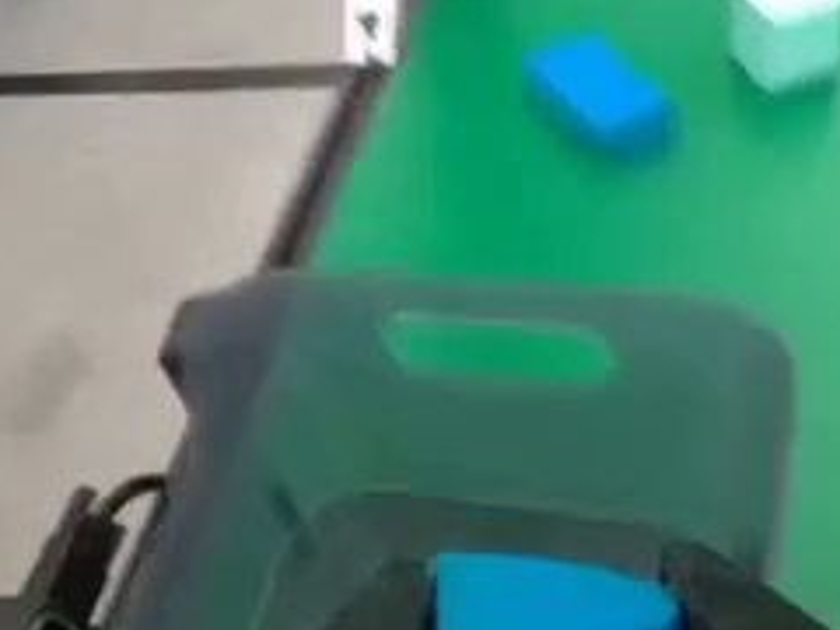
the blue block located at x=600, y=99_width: 3.4 centimeters.
